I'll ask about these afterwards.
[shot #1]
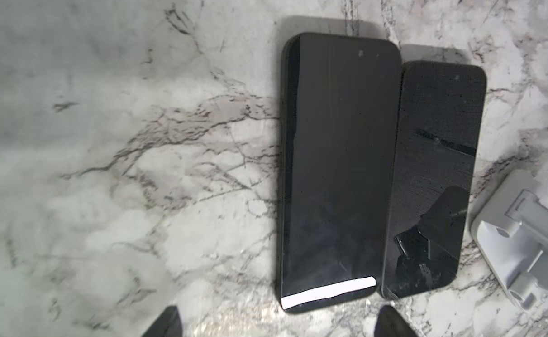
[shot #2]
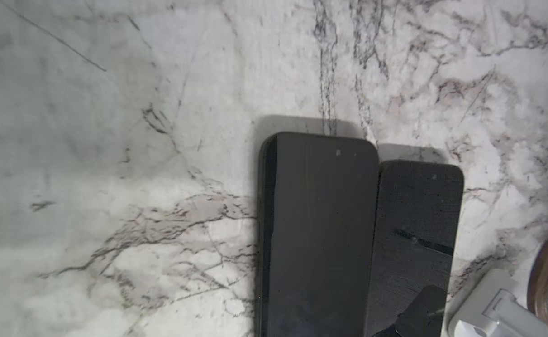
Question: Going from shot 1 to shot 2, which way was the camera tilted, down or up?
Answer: Up.

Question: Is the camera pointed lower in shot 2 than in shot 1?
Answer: No.

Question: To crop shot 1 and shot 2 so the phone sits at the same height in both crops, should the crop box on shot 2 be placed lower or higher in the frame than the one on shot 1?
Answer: Lower.

